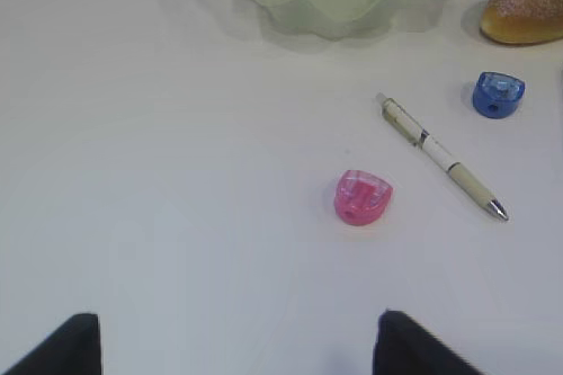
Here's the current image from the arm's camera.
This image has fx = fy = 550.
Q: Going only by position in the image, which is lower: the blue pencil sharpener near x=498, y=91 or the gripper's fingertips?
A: the gripper's fingertips
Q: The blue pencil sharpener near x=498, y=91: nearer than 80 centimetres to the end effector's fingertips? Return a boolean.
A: true
